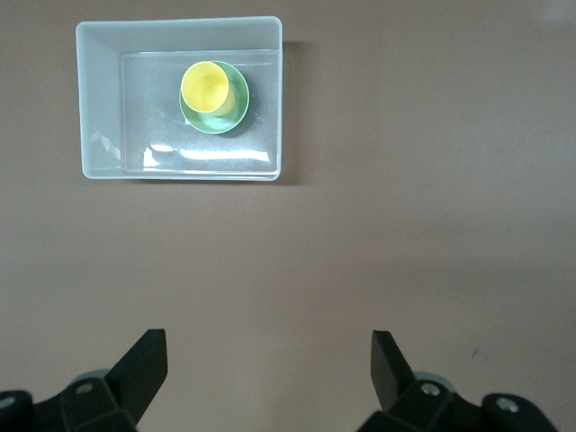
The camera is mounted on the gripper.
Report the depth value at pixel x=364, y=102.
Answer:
Roughly 605 millimeters from the viewpoint.
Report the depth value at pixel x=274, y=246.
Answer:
Roughly 644 millimeters from the viewpoint.
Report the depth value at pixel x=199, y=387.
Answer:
Roughly 687 millimeters from the viewpoint.
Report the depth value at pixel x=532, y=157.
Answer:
Roughly 592 millimeters from the viewpoint.
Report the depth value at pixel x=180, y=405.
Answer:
Roughly 695 millimeters from the viewpoint.
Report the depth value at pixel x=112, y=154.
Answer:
Roughly 628 millimeters from the viewpoint.
